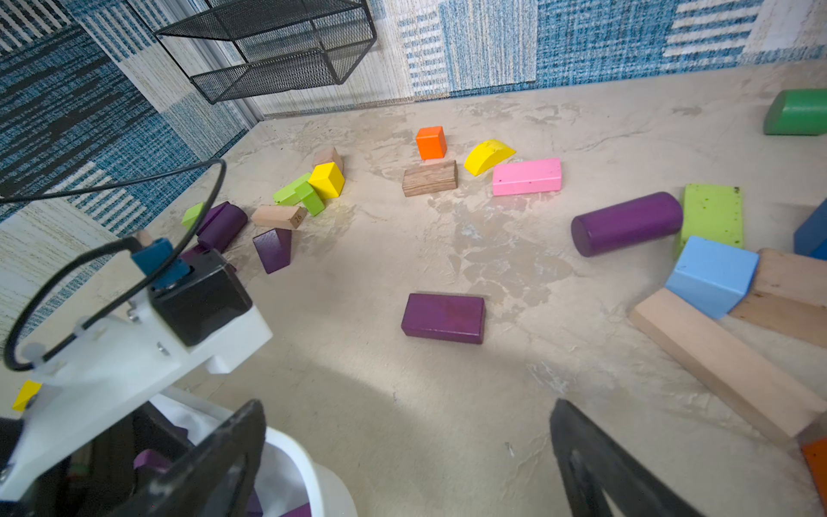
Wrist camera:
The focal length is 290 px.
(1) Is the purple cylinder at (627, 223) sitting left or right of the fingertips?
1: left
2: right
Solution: 2
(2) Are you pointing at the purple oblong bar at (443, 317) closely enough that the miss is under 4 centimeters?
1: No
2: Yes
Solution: 1
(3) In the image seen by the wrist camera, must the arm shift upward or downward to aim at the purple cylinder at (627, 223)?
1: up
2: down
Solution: 1
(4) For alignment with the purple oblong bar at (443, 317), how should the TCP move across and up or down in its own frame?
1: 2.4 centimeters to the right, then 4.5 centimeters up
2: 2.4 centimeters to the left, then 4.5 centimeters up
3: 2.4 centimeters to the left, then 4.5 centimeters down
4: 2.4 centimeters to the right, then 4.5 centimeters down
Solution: 4
